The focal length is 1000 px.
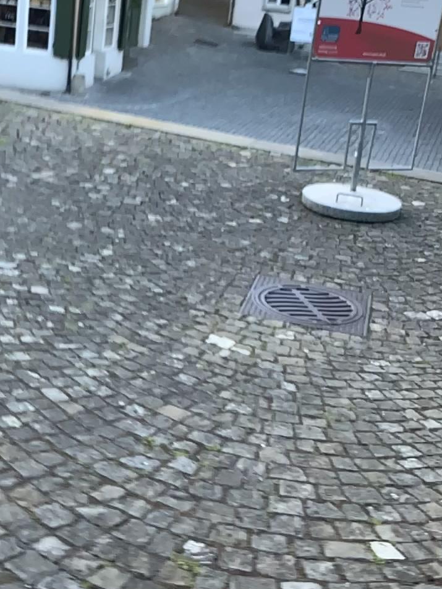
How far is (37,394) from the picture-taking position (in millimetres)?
3160

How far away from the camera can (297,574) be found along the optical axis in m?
2.39

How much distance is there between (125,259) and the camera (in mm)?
4759

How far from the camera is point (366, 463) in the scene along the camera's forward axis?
3040 millimetres

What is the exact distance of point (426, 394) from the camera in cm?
367

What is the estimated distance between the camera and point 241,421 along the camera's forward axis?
322 centimetres

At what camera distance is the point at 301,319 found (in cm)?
432

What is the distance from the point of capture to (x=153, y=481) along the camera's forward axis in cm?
273

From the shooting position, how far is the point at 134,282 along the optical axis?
4455mm
